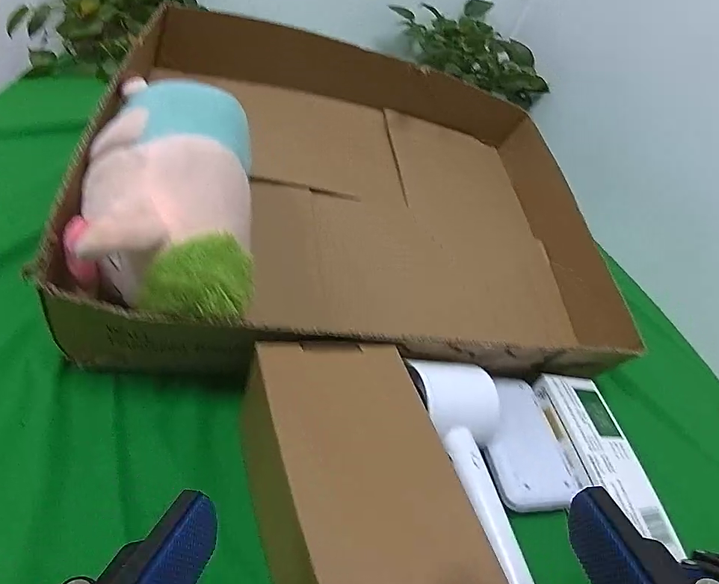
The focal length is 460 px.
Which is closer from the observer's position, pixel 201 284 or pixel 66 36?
pixel 201 284

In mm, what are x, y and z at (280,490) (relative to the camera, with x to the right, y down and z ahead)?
(-33, 80, 174)

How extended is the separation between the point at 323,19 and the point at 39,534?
1326 mm

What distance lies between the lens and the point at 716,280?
0.63 meters

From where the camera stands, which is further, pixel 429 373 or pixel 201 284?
pixel 429 373

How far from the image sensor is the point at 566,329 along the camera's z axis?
41.3cm

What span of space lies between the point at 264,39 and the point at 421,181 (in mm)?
243

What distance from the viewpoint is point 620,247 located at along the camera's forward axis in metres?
0.83

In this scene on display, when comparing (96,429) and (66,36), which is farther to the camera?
(66,36)

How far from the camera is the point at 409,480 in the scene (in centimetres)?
18.5

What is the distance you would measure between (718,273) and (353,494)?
0.78m

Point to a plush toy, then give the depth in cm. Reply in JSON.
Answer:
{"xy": [170, 203], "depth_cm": 23.1}

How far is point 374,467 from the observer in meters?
0.18

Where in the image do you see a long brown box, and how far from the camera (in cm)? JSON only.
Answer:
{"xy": [383, 554], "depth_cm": 15.4}

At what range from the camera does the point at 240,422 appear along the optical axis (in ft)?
0.78

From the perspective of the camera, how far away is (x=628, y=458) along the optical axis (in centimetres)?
27.9

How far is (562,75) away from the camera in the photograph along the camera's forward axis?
3.305ft

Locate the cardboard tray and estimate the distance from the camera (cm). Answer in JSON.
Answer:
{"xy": [465, 218], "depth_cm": 46.3}

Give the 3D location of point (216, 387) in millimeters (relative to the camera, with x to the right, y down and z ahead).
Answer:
(-85, 55, 259)

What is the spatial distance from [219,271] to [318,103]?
33.9 cm
